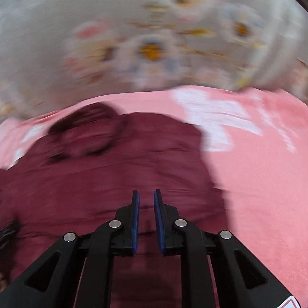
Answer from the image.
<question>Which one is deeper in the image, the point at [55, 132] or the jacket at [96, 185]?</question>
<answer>the point at [55, 132]</answer>
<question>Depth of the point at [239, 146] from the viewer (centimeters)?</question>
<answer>around 27.7 centimeters</answer>
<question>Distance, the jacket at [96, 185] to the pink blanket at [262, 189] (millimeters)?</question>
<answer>around 292 millimeters</answer>
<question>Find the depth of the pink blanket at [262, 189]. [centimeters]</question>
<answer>around 20.3 centimeters</answer>
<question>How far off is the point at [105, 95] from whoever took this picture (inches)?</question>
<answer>around 18.1 inches</answer>
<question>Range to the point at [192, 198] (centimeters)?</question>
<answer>around 19.3 centimeters</answer>
